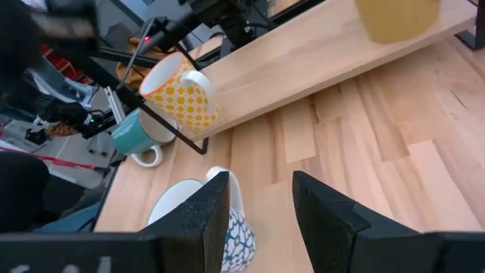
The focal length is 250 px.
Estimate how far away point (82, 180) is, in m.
2.543
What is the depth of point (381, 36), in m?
0.292
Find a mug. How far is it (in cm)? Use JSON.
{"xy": [176, 86], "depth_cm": 32.8}
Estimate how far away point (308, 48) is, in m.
0.373
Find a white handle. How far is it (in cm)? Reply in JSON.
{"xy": [192, 76], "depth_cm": 32.3}
